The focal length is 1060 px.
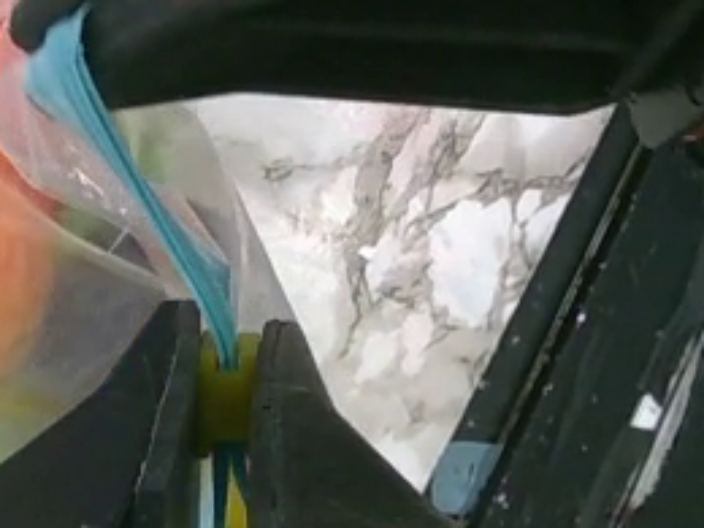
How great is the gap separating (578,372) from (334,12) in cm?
38.2

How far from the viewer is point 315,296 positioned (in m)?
0.44

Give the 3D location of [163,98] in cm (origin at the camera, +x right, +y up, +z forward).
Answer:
(-2.6, 2.3, 14.5)

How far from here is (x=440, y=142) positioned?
46.3 cm

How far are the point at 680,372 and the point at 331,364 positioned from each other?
0.17 meters

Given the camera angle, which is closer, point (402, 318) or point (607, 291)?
point (402, 318)

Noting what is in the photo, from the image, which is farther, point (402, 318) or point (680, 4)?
point (402, 318)

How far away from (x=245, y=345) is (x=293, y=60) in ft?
0.13

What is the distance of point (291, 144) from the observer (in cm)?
43.7

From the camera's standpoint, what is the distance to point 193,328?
133 mm

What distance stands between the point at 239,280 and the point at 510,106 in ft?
0.15

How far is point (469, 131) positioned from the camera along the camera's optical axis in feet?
1.54

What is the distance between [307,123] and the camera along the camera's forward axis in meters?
0.44

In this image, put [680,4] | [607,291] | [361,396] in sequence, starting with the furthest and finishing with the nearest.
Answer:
[607,291] > [361,396] > [680,4]

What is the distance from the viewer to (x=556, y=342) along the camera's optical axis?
48.6cm

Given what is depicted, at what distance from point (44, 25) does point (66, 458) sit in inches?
2.64

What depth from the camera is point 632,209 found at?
19.64 inches

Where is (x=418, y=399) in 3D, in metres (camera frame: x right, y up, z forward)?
(0.027, -0.057, 0.455)

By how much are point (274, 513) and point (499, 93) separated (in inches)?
3.26

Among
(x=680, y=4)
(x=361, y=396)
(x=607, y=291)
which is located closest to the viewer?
(x=680, y=4)

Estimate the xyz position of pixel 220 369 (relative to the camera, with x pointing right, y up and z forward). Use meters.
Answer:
(-0.015, -0.012, 0.122)

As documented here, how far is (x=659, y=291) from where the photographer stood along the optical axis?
0.50m
